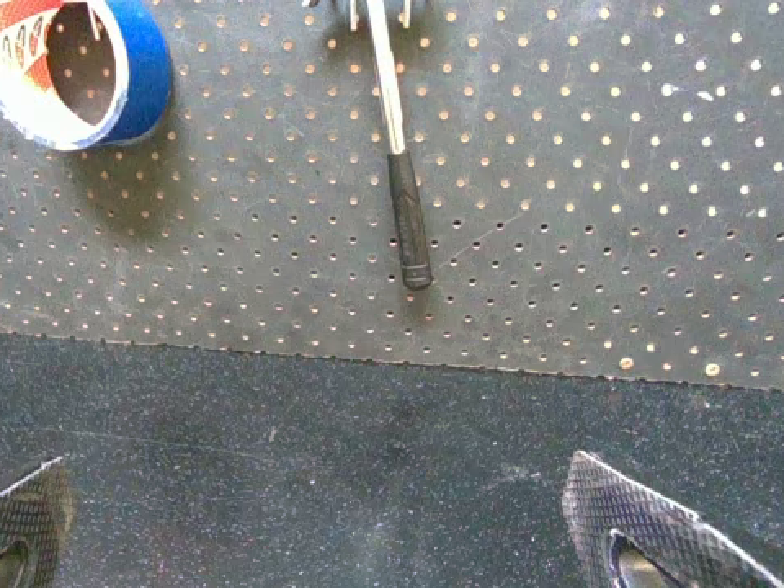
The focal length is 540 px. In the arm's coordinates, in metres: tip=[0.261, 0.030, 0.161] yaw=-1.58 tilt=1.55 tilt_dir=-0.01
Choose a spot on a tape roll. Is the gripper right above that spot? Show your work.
Tape roll: at (72, 56)
Spot straight below the gripper: below the picture
Error right in the picture: about -0.152 m
Error up in the picture: about 0.274 m
Picture right, in the arm's axes = (cos(yaw), sin(yaw)) = (cos(-1.58), sin(-1.58)) = (-0.009, -1.000)
Picture up, in the arm's axes = (-sin(yaw), cos(yaw)) = (1.000, -0.009)
Move = error right * picture right + error up * picture up = -0.152 * (-0.009, -1.000) + 0.274 * (1.000, -0.009) = (0.275, 0.150) m
Target = tip + move = (0.261, 0.030) + (0.275, 0.150) = (0.536, 0.180) m
Distance to move = sqrt(0.275^2 + 0.150^2) = 0.313 m
Lined up (within 0.02 m)? 0.313 >= 0.02, so no
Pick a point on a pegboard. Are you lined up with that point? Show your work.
Pegboard: at (624, 136)
Spot straight below the gripper: below the picture
Error right in the picture: about 0.160 m
Error up in the picture: about 0.223 m
Picture right, in the arm's axes = (cos(yaw), sin(yaw)) = (cos(-1.58), sin(-1.58)) = (-0.009, -1.000)
Picture up, in the arm's axes = (-sin(yaw), cos(yaw)) = (1.000, -0.009)
Move = error right * picture right + error up * picture up = 0.160 * (-0.009, -1.000) + 0.223 * (1.000, -0.009) = (0.222, -0.162) m
Target = tip + move = (0.261, 0.030) + (0.222, -0.162) = (0.483, -0.132) m
Distance to move = sqrt(0.222^2 + (-0.162)^2) = 0.275 m
Lined up (within 0.02 m)? 0.275 >= 0.02, so no
